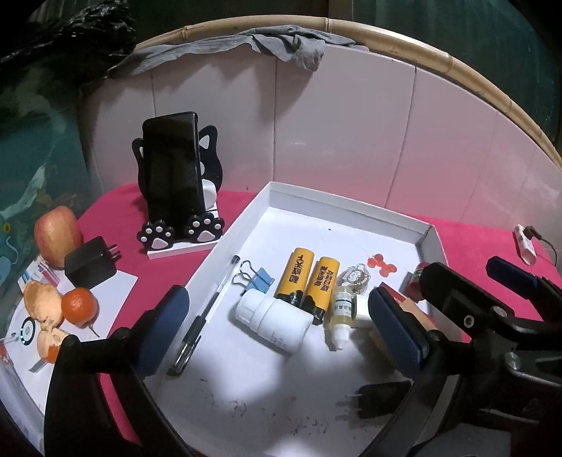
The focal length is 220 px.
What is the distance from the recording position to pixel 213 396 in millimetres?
130

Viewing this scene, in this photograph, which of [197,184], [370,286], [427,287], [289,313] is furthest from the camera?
[197,184]

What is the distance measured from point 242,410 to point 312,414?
54 millimetres

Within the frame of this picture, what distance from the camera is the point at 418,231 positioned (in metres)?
0.266

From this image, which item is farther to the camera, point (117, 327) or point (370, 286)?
point (370, 286)

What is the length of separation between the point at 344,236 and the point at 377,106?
0.630 feet

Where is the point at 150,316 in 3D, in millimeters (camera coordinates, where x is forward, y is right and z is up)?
(74, -53, -35)

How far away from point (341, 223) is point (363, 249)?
5.4 cm

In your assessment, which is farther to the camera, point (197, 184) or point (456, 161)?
point (456, 161)

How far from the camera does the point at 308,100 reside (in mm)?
253

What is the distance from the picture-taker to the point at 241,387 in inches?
5.46

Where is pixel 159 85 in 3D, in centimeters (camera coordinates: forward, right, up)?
(24.1, -18.3, 22.4)

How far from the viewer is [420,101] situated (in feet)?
0.731

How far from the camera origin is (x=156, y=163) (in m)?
0.226

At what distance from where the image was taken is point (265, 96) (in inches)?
10.04

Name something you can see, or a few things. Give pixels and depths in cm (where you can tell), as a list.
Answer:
- small dropper bottle (340, 313): 17.7 cm
- black charger (91, 262)
- white tray (270, 191): 30.9 cm
- cat-shaped holder (182, 232): 23.2 cm
- blue binder clip (258, 280): 21.2 cm
- white bottle (273, 318): 15.6 cm

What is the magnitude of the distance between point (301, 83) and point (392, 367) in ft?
1.122

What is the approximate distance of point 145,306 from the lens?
185 mm
